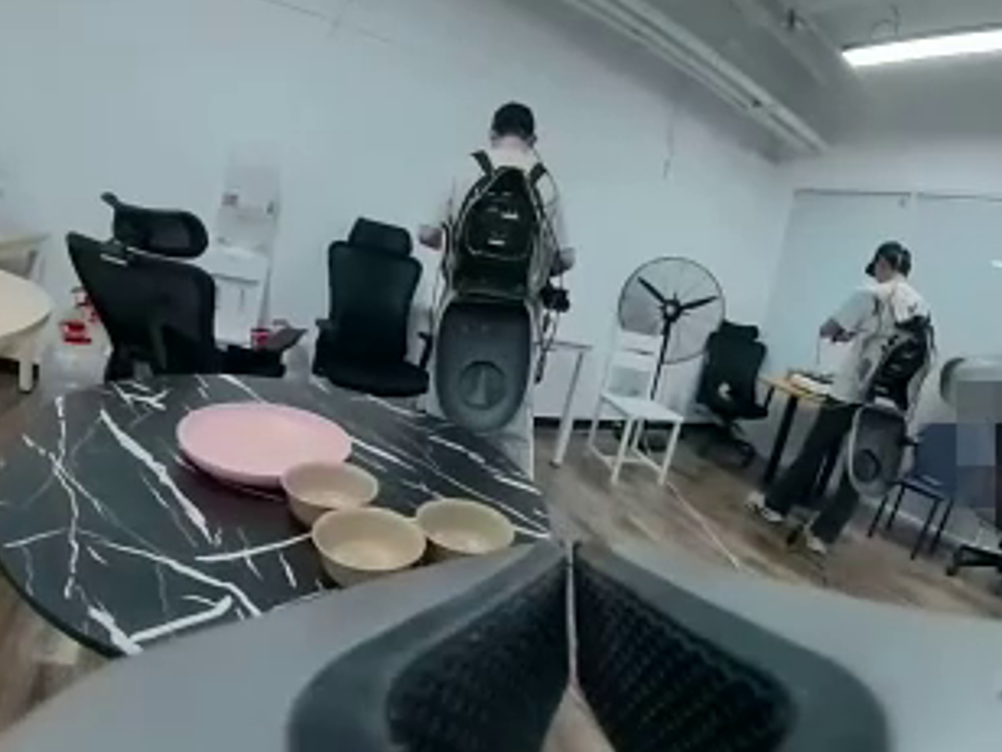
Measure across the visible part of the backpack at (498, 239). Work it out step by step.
Physical size ≈ 44.7 cm
Edge pixels: (494, 297), (503, 168)
Size in pixels = sqrt((503 - 494)^2 + (297 - 168)^2) = 129 px
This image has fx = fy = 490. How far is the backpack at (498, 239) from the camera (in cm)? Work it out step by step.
Depth = focal length * physical size / size in pixels = 490 * 44.7 / 129 = 169.8 cm
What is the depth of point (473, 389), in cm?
155.9
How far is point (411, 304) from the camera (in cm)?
258.5
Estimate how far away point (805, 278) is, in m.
3.89
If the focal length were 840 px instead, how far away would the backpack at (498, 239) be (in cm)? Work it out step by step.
Depth = focal length * physical size / size in pixels = 840 * 44.7 / 129 = 291.1 cm
